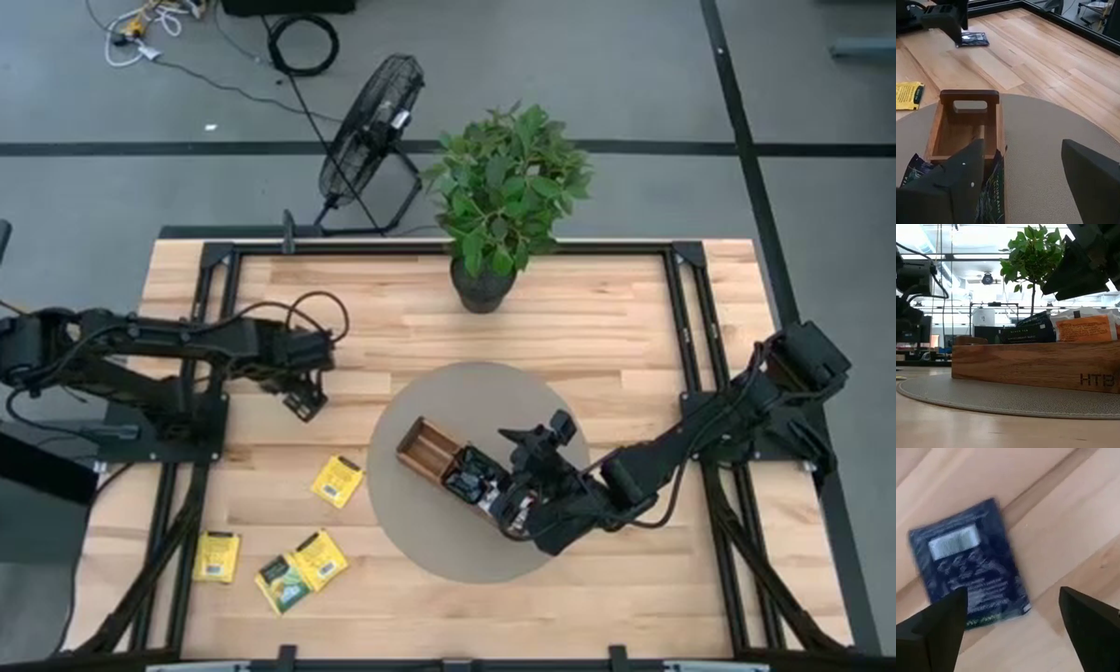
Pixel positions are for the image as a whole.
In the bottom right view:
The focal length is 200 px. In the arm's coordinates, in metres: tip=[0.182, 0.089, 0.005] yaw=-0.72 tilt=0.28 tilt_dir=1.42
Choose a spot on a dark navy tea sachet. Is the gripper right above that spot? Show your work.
Dark navy tea sachet: at (967, 563)
Where the gripper would land: (1016, 589)
Offset right in the picture ≈ -0.031 m
Offset up in the picture ≈ 0.015 m
Picture right, in the arm's axes = (cos(yaw), sin(yaw)) = (cos(-0.72), sin(-0.72)) = (0.752, -0.659)
Picture up, in the arm's axes = (-sin(yaw), cos(yaw)) = (0.659, 0.752)
Move = offset right × picture right + offset up × picture up = -0.031 × (0.752, -0.659) + 0.015 × (0.659, 0.752) = (-0.013, 0.032) m
Goal = tip + move = (0.182, 0.089) + (-0.013, 0.032) = (0.169, 0.121) m
Length of the move = √((-0.013)² + 0.032²) = 0.035 m
Lined up (within 0.02 m)? 0.035 ≥ 0.02, so no
